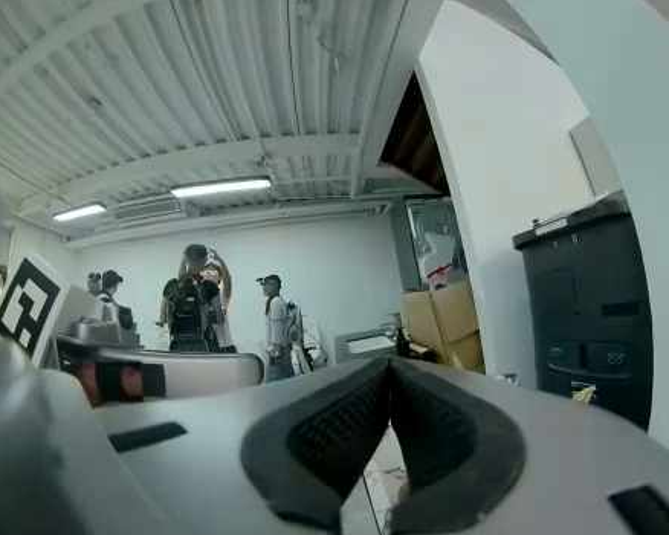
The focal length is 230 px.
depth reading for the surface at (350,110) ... 194 centimetres.
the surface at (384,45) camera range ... 106 centimetres.
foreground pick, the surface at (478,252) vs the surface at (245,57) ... The surface at (478,252).
